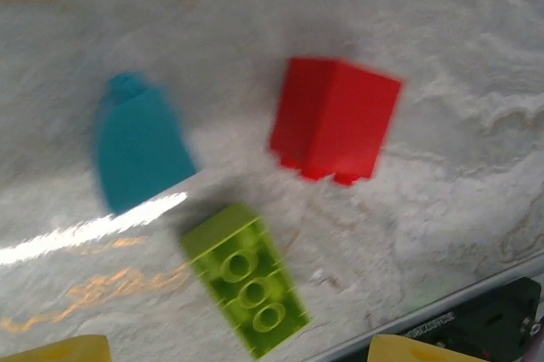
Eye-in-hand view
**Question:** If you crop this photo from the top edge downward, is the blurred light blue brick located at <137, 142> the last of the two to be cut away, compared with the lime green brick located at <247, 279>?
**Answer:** No

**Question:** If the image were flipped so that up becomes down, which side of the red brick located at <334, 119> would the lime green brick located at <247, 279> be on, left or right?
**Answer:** Left

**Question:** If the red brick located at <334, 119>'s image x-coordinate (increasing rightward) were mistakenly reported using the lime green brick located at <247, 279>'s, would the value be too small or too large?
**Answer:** Too small

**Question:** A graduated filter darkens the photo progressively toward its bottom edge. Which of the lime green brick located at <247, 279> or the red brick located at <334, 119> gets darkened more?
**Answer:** The lime green brick

